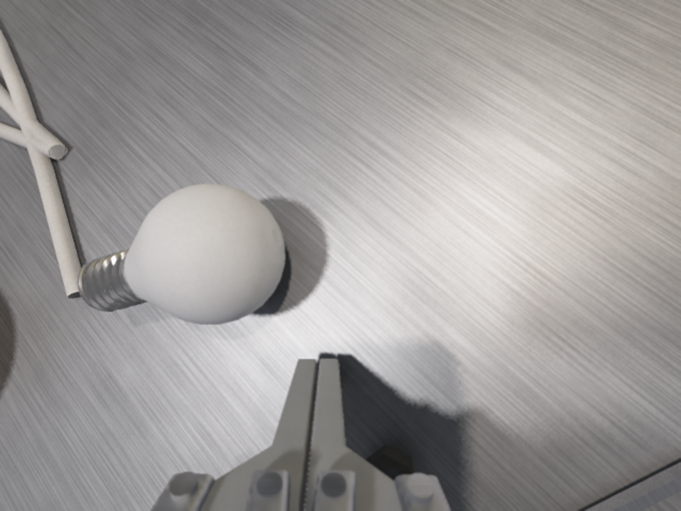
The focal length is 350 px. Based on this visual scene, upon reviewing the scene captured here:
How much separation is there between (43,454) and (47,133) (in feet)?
0.402

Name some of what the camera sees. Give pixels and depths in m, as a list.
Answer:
- bulb (194, 259): 0.080 m

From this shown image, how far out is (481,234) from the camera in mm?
100

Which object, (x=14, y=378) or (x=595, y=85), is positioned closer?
(x=595, y=85)

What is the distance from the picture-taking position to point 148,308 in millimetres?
125

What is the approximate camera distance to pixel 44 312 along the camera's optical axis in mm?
137

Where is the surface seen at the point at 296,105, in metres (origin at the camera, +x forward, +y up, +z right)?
(0.121, 0.051, -0.015)

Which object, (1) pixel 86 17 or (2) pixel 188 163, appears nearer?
(2) pixel 188 163

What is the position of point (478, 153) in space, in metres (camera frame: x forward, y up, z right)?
(0.103, 0.030, 0.040)

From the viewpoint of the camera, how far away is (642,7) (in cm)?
9.8

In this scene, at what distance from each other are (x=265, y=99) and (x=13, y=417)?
0.152 m

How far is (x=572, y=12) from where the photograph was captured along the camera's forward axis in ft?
0.335

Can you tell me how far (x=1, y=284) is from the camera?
0.476ft

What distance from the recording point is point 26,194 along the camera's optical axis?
0.487 feet

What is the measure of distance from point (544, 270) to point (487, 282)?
0.048 ft

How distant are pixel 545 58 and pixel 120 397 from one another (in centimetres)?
17.3

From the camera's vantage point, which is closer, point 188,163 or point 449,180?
point 449,180

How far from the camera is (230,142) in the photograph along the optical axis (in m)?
0.126
